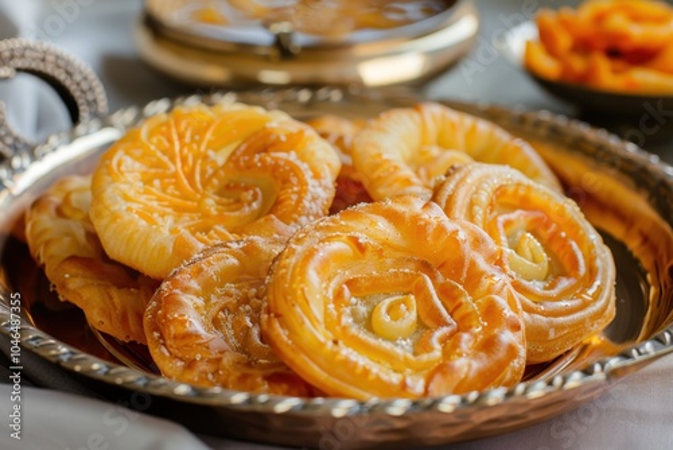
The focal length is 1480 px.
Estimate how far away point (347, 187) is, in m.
0.61
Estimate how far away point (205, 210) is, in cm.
57.9
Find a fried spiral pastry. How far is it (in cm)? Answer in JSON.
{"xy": [393, 303], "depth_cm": 50.1}
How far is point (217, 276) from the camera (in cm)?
52.4
